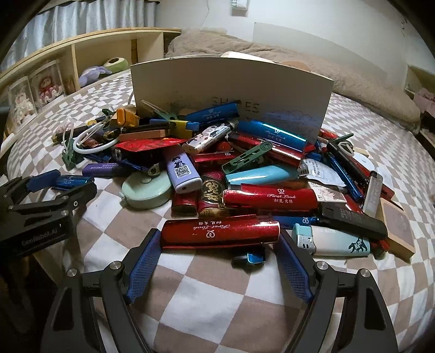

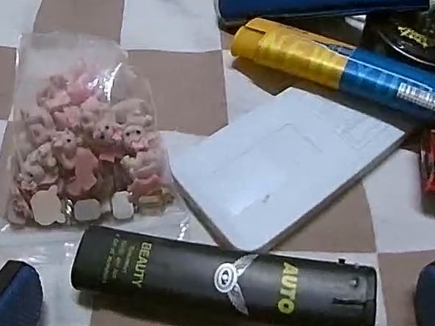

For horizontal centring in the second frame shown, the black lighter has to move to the left.
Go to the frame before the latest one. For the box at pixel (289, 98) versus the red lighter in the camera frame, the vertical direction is up.
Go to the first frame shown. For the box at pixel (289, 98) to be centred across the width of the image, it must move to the left.
